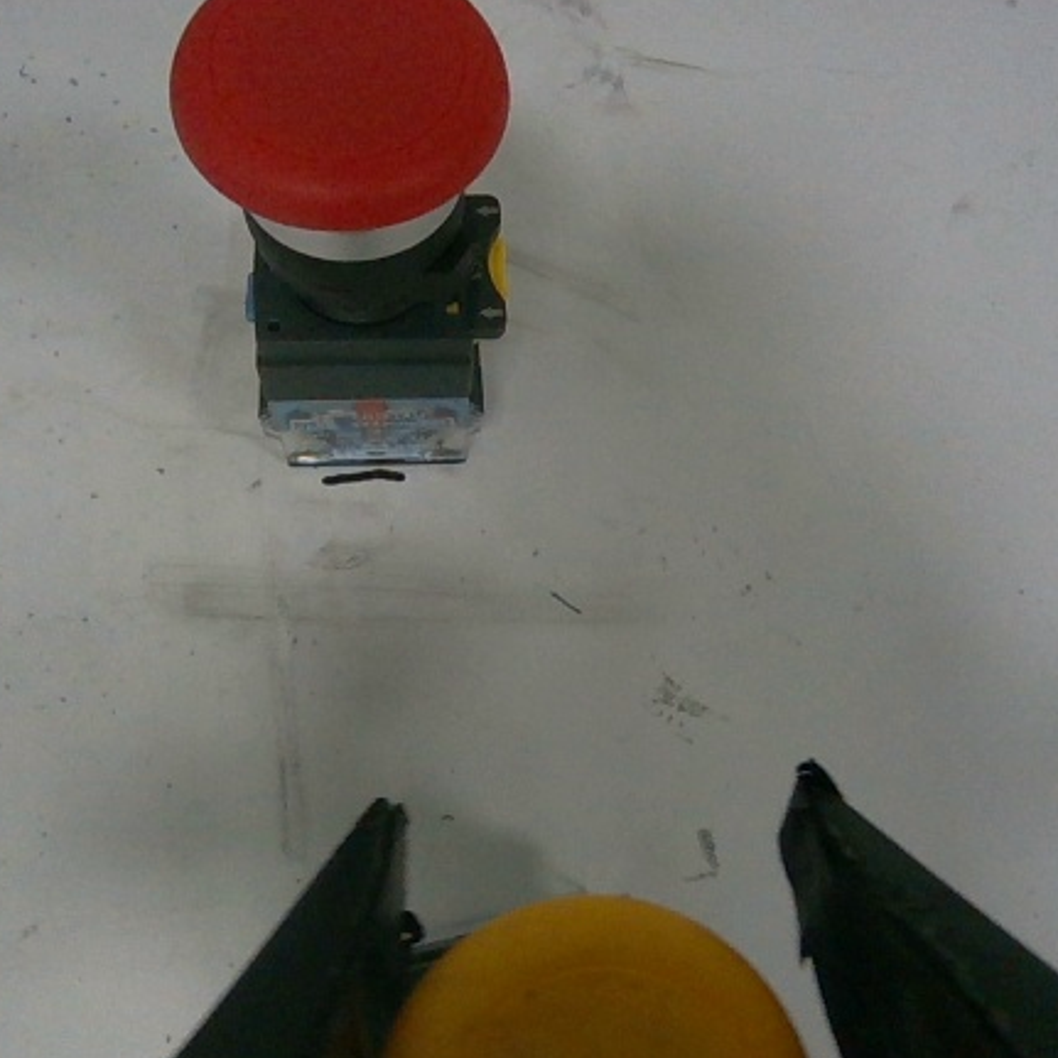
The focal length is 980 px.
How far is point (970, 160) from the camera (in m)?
0.20
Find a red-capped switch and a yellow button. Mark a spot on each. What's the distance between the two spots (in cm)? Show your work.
Red-capped switch: pixel (339, 111), depth ≈ 10.7 cm
Yellow button: pixel (590, 1032), depth ≈ 7.5 cm
Gap across the image ≈ 9.0 cm
Depth gap = 10.7 − 7.5 = 3.2 cm
Total distance = √(gap across the image² + depth gap²) = √(9.0² + 3.2²) = 9.6 cm
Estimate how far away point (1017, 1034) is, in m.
0.07
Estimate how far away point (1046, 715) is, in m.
0.17
